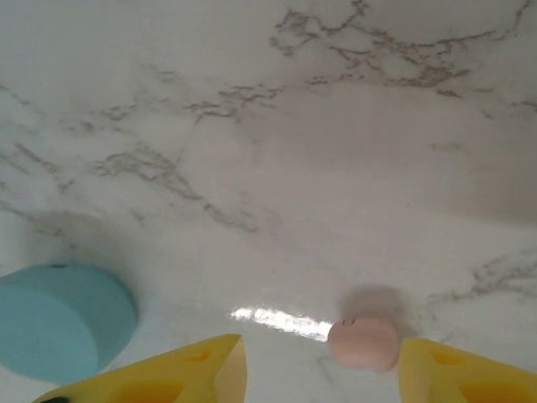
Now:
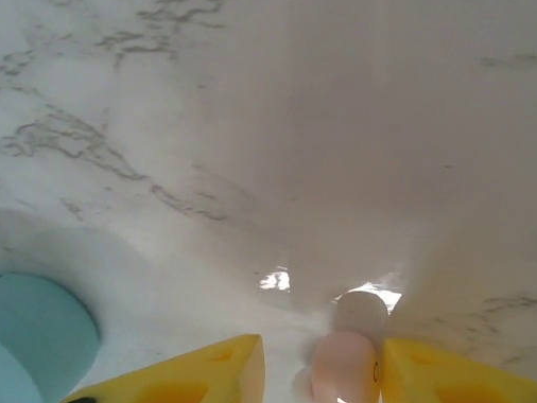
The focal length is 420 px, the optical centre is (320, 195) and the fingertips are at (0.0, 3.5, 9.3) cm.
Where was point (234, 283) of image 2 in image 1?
[256, 280]
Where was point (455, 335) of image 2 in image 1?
[409, 320]
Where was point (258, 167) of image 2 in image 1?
[286, 197]
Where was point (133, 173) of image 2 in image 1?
[193, 195]
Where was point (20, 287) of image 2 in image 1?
[79, 275]
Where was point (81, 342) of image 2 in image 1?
[122, 322]
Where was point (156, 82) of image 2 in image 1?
[223, 135]
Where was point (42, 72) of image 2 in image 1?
[140, 120]
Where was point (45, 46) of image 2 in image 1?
[146, 104]
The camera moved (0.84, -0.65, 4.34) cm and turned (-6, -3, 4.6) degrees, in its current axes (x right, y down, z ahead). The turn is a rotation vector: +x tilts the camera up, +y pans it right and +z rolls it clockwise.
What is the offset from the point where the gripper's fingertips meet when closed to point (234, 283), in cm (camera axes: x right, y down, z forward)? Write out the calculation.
In image 1: (256, 280)
Lens distortion: small
Corrected for the turn = (256, 280) rotated by (6, 3, -4.6) degrees = (284, 239)
Parallax in x = 284 - 234 = 50 px
Pixels from centre = 284 - 320 = -36 px
Depth = (focal length * move right - pixels from centre * move ahead) / parallax = (420 * 0.84 - (-36) * 4.34) / 50 = (352.8 - (-156.24)) / 50 = 509.04 / 50 = 10.2 cm
Right of the camera = (x - centre x) * depth / focal length = (234 - 320) * 10.2 / 420 = -2.1 cm
Down from the camera = (y - centre y) * depth / focal length = (283 - 195) * 10.2 / 420 = 2.1 cm
Offset = (right, down, depth) - fingertips = (-2.1, 2.1, 10.2) - (0.0, 3.5, 9.3) = (-2.1, -1.4, 0.9) cm
Is that point where the fingertips would close? maybe
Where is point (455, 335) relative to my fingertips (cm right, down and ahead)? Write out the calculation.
In image 1: (409, 320)
Lens distortion: small
Corrected for the turn = (409, 320) rotated by (6, 3, -4.6) degrees = (438, 266)
Parallax in y = 266 - 335 = -69 px
Pixels from centre = 266 - 195 = 71 px
Depth = (focal length * move down - pixels from centre * move ahead) / parallax = (420 * (-0.65) - 71 * 4.34) / (-69) = (-273 - 308.14) / (-69) = -581.14 / (-69) = 8.4 cm
Right of the camera = (x - centre x) * depth / focal length = (455 - 320) * 8.4 / 420 = 2.7 cm
Down from the camera = (y - centre y) * depth / focal length = (335 - 195) * 8.4 / 420 = 2.8 cm
Offset = (right, down, depth) - fingertips = (2.7, 2.8, 8.4) - (0.0, 3.5, 9.3) = (2.7, -0.7, -0.9) cm
Is that point where the fingertips would close? maybe
